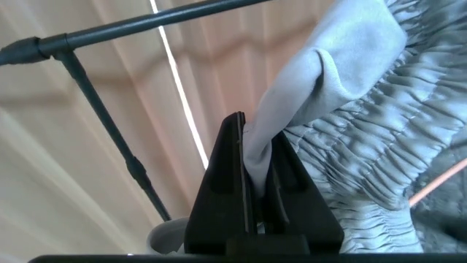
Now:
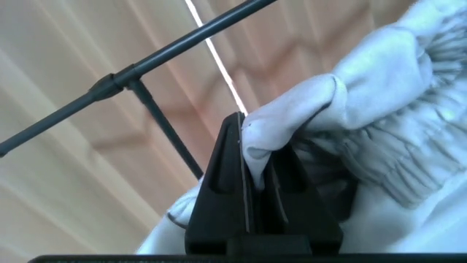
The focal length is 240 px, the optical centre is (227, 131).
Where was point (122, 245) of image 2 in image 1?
[26, 206]
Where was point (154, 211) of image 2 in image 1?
[70, 176]
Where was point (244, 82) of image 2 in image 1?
[187, 66]
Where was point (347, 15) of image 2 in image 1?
[295, 26]
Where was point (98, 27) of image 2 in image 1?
out of view
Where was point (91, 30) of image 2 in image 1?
out of view
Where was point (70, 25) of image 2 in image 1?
out of view
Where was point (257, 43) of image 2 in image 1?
[208, 30]
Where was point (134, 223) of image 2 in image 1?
[44, 185]
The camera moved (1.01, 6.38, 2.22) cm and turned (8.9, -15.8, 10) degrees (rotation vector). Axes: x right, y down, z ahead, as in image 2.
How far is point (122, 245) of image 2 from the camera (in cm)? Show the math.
In image 1: (26, 206)
Lens distortion: small
Without the rotation = (26, 206) rotated by (-8.9, 15.8, -10) degrees = (127, 259)
Disparity in y = 259 - 245 = 14 px
Pixels from centre = 259 - 131 = 128 px
Depth = (focal length · move down - pixels from centre · move ahead) / disparity = (240 · 6.38 - 128 · 2.22) / 14 = (1531.2 - 284.16) / 14 = 1247.04 / 14 = 89.1 cm
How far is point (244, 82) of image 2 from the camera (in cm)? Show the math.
In image 1: (187, 66)
Lens distortion: small
Without the rotation = (187, 66) rotated by (-8.9, 15.8, -10) degrees = (247, 107)
Disparity in y = 107 - 82 = 25 px
Pixels from centre = 107 - 131 = -24 px
Depth = (focal length · move down - pixels from centre · move ahead) / disparity = (240 · 6.38 - (-24) · 2.22) / 25 = (1531.2 - (-53.28)) / 25 = 1584.48 / 25 = 63.4 cm
